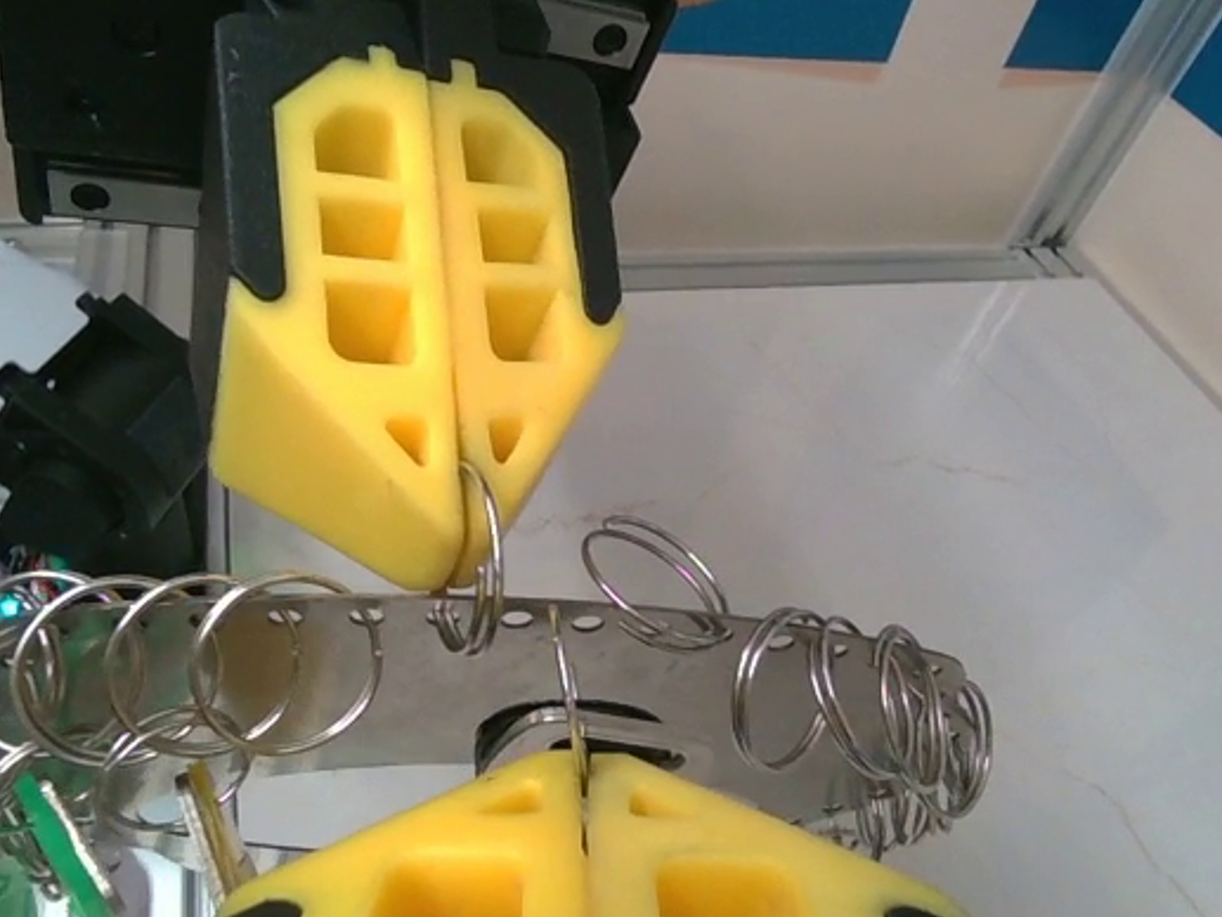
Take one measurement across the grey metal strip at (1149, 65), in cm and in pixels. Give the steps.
Real span ≈ 5.6 cm
Edges: (1119, 46), (1177, 84)
Apparent span = √((1177 − 1119)² + (84 − 46)²) = 69 px
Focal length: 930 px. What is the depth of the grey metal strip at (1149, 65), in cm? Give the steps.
Distance from the camera = focal length × real span ÷ apparent span = 930 × 5.6 ÷ 69 = 75.5 cm
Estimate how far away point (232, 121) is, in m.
0.107
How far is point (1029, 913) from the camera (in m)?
0.413
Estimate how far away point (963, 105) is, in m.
0.753
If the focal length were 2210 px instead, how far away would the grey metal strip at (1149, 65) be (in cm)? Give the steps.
Distance from the camera = focal length × real span ÷ apparent span = 2210 × 5.6 ÷ 69 = 179.4 cm
